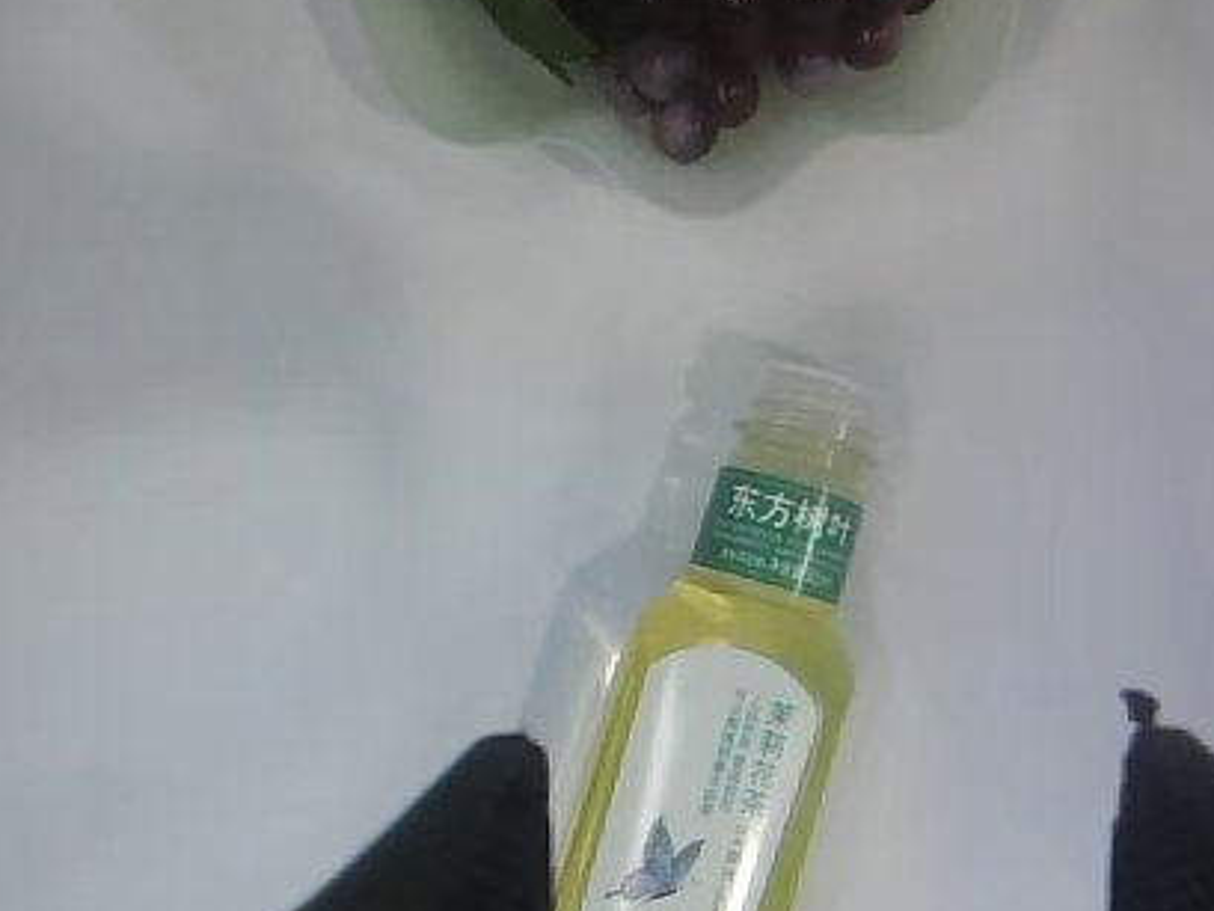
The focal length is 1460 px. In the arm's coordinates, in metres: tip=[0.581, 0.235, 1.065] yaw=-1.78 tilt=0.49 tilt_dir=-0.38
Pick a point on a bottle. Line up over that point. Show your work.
Bottle: pixel (693, 826)
Going straight down, the gripper lands at: (732, 694)
Offset right in the picture ~ -0.009 m
Offset up in the picture ~ -0.031 m
Picture right, in the arm's axes = (cos(yaw), sin(yaw)) = (cos(-1.78), sin(-1.78)) = (-0.208, -0.978)
Picture up, in the arm's axes = (-sin(yaw), cos(yaw)) = (0.978, -0.208)
Move = offset right * picture right + offset up * picture up = -0.009 * (-0.208, -0.978) + (-0.031) * (0.978, -0.208) = (-0.028, 0.015) m
Target = tip + move = (0.581, 0.235) + (-0.028, 0.015) = (0.553, 0.250) m
Length of the move = sqrt((-0.028)**2 + 0.015**2) = 0.032 m
Lined up to begin with (within 0.02 m)? 0.032 >= 0.02, so no
